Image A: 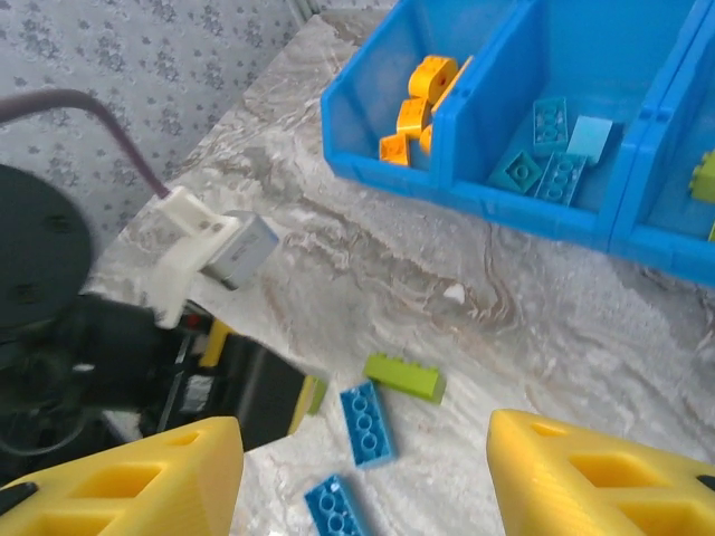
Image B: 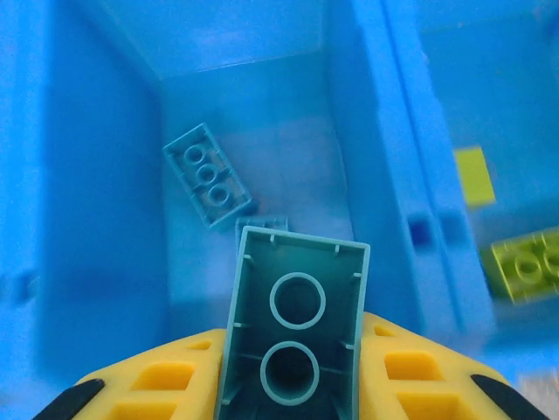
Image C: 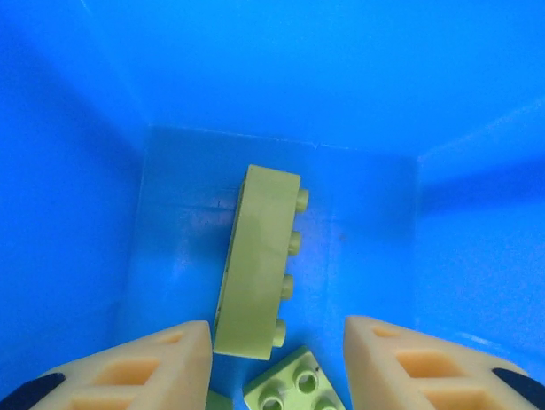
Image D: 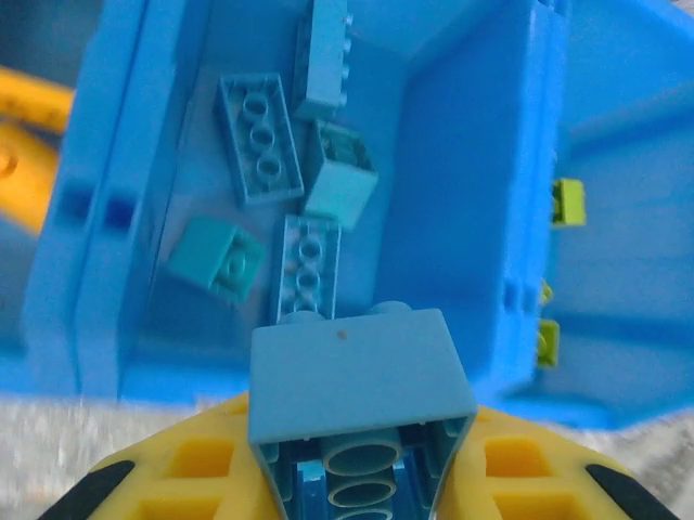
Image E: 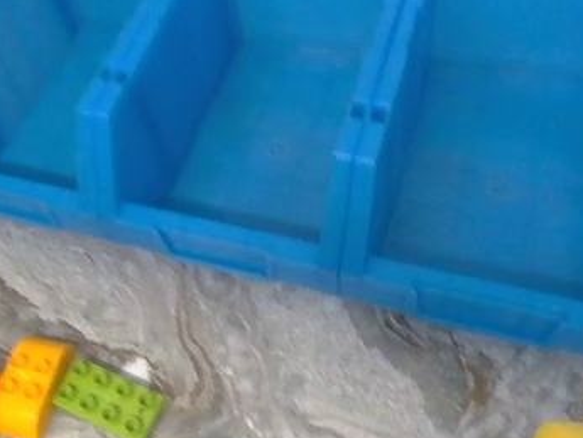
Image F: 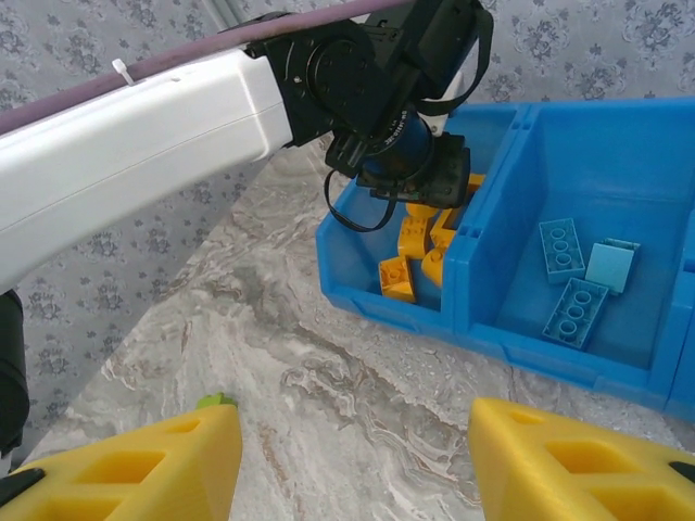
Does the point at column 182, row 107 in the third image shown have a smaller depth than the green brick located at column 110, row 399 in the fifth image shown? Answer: Yes.
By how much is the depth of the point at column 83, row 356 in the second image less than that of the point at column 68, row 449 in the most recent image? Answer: 397 millimeters.
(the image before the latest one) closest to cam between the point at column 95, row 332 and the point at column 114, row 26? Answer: The point at column 95, row 332.
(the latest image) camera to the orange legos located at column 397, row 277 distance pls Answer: Around 464 millimeters.
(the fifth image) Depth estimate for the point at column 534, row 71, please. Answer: Around 485 millimeters.
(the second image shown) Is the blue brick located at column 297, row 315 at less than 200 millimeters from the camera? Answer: Yes.
